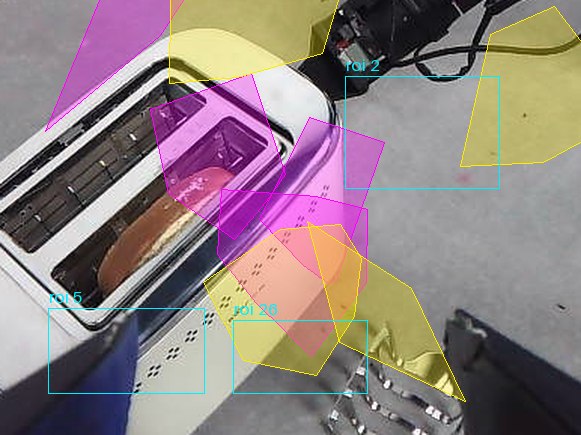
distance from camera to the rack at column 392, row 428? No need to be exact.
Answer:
Somewhere near 49 centimetres.
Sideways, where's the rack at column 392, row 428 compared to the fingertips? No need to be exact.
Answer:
Just about 7 centimetres to the right.
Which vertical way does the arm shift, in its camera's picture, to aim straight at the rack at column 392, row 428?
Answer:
Down, toward the rack at column 392, row 428.
